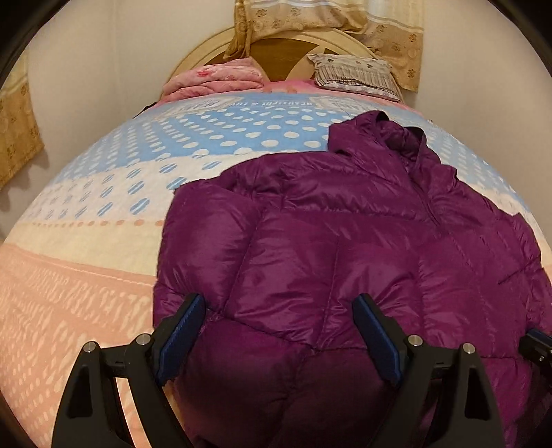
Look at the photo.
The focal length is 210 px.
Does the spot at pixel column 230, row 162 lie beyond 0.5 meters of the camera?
no
